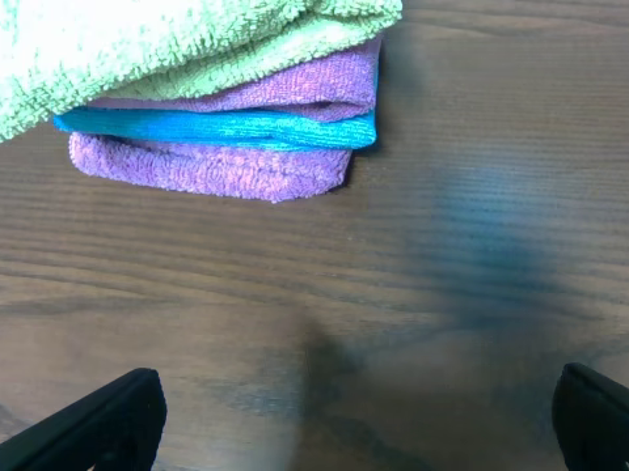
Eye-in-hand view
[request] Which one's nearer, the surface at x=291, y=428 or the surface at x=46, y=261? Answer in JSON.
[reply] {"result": "surface at x=291, y=428"}
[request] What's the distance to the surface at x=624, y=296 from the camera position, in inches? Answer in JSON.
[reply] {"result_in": 6.6}
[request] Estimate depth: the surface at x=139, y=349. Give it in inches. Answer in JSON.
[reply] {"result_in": 7.7}
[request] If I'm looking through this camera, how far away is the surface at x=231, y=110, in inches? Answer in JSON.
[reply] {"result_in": 7.5}
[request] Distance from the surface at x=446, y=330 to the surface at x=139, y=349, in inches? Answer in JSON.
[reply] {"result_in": 5.3}
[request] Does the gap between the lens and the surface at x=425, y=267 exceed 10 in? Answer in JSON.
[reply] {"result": false}
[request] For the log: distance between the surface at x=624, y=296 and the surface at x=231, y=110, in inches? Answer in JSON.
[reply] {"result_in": 7.4}
